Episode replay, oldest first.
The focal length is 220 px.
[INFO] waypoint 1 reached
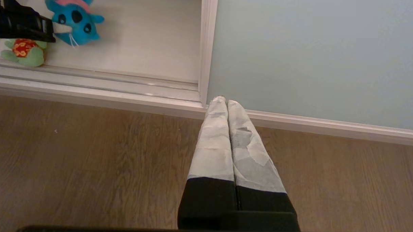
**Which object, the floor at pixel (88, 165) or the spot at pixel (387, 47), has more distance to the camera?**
floor at pixel (88, 165)

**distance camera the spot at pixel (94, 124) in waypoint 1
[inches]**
29.7

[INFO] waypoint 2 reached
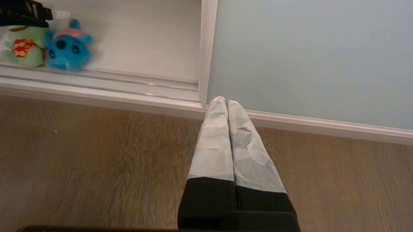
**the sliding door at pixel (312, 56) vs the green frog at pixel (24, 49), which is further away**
green frog

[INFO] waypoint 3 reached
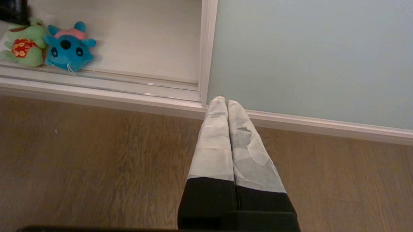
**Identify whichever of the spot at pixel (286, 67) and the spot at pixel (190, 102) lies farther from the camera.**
spot at pixel (190, 102)

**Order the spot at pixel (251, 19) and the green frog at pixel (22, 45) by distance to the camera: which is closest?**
spot at pixel (251, 19)

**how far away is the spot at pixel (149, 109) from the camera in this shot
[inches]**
30.5

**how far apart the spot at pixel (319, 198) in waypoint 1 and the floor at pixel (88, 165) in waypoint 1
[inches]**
30.9

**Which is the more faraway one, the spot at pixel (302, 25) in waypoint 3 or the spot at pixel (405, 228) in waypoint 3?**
spot at pixel (405, 228) in waypoint 3

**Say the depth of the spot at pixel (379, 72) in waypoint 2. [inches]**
20.9

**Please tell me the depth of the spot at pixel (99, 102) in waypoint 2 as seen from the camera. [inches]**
30.3

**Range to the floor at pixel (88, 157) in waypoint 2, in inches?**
27.7

